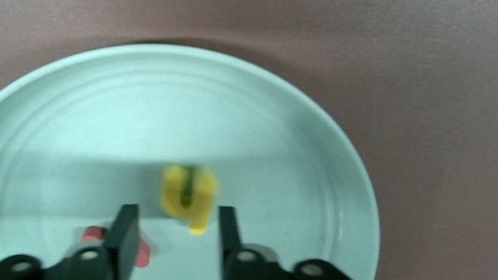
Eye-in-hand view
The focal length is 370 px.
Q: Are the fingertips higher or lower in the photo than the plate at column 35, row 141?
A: The fingertips are lower in the photo.
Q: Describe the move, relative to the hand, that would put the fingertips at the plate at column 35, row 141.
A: Relative to the gripper's fingertips, the plate at column 35, row 141 is positioned 2.6 in left, 1.6 in up and 0.3 in forward.
